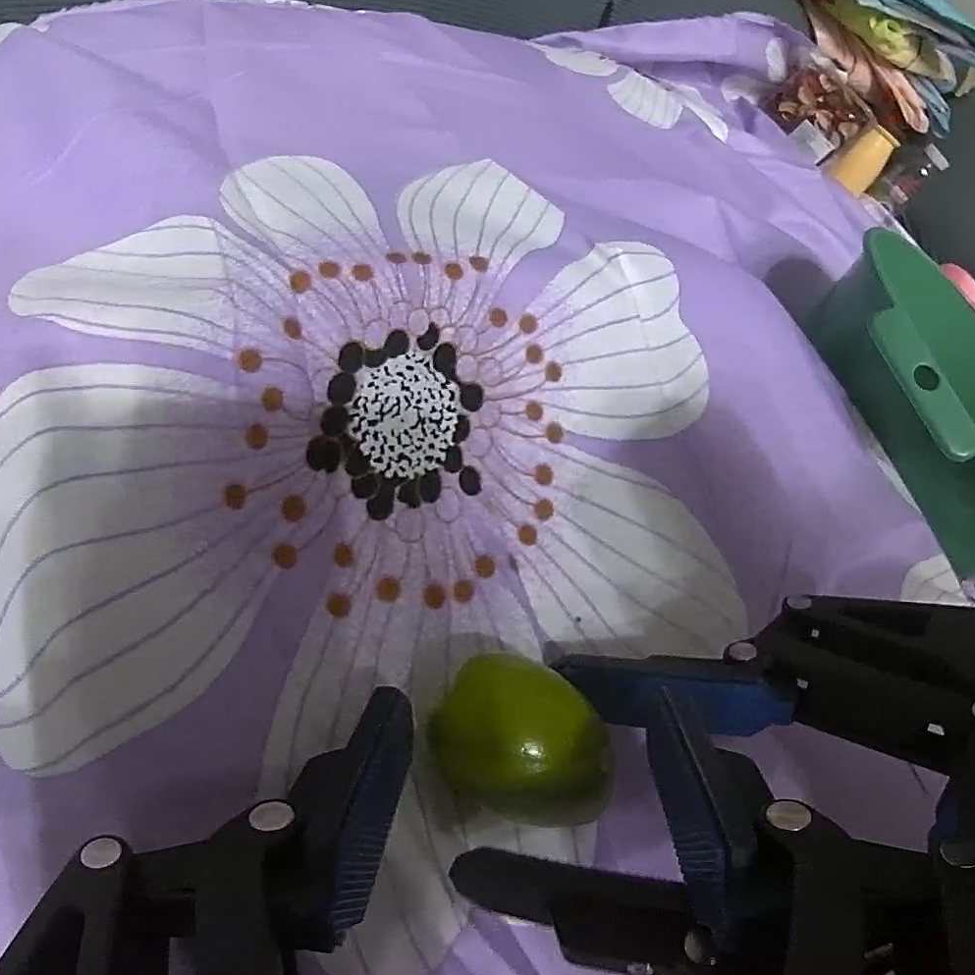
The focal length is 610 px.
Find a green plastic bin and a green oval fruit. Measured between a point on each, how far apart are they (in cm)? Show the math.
Green plastic bin: at (931, 420), depth ≈ 18.7 cm
Green oval fruit: at (519, 739), depth ≈ 11.2 cm
Offset in the image plane ≈ 17.2 cm
Depth offset = 18.7 − 11.2 = 7.5 cm
Distance = √(offset in the image plane² + depth offset²) = √(17.2² + 7.5²) = 18.8 cm
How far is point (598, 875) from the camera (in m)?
0.089
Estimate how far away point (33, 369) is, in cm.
9.2
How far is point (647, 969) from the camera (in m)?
0.077
